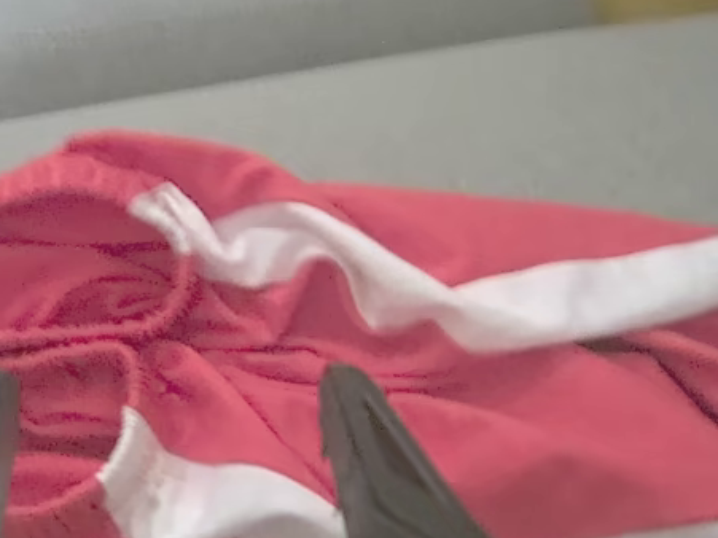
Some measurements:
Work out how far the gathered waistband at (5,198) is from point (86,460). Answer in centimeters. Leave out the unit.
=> 7
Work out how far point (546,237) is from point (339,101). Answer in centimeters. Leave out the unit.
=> 19
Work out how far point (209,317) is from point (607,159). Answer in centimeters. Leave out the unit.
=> 22
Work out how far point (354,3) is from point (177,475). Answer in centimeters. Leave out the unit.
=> 51
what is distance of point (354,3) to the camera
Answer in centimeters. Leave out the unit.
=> 62
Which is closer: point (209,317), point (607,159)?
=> point (209,317)
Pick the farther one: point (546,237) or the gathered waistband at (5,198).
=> point (546,237)
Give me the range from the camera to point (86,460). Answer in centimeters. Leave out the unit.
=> 18
